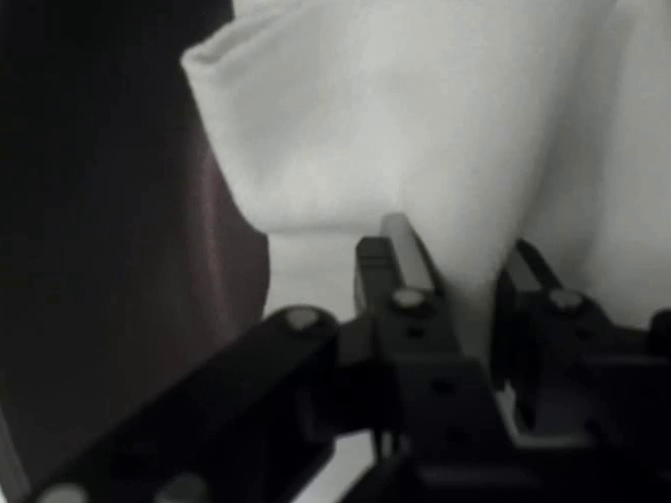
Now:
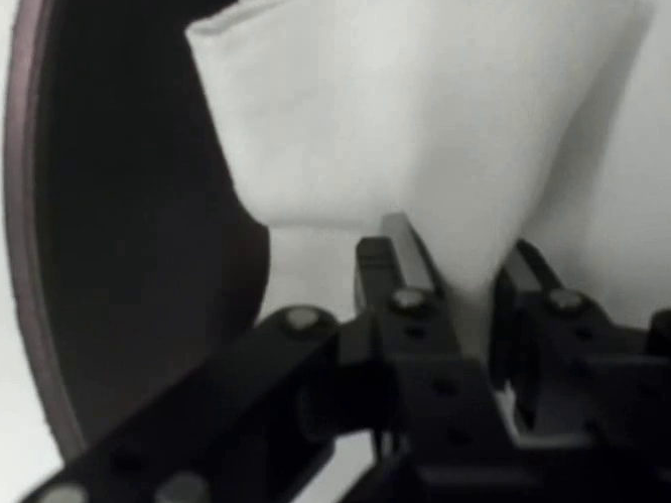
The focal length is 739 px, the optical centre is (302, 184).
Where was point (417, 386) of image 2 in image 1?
on the gripper
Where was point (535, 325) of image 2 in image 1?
on the gripper
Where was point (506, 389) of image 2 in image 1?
on the gripper
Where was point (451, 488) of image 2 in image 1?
on the gripper
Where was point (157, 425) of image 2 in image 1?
on the gripper
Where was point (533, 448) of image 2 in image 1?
on the gripper
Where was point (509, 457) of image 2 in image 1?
on the gripper
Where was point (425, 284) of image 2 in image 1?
on the gripper
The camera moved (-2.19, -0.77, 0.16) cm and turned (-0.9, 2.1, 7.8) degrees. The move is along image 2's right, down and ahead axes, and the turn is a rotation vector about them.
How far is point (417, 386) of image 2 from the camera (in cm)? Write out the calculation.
Same point in image 1: it moves with the camera, so can't triangulate
Estimated depth ~ 9.9 cm
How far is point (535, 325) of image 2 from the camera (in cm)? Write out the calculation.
Same point in image 1: it moves with the camera, so can't triangulate
Estimated depth ~ 12.7 cm
